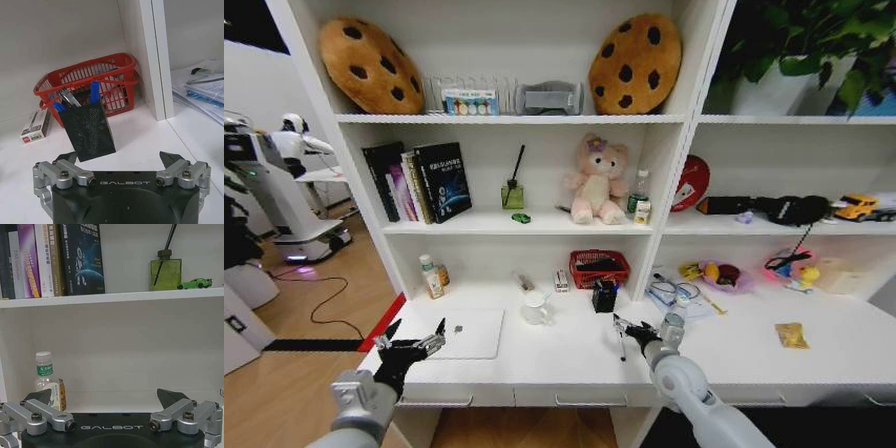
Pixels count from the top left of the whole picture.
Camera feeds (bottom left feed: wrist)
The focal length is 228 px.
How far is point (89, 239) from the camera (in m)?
0.603
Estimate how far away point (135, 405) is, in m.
0.671
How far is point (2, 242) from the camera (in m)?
0.527
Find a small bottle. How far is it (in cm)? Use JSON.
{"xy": [45, 379], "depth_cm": 55.8}
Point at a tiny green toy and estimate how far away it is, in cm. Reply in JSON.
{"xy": [195, 283], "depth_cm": 50.4}
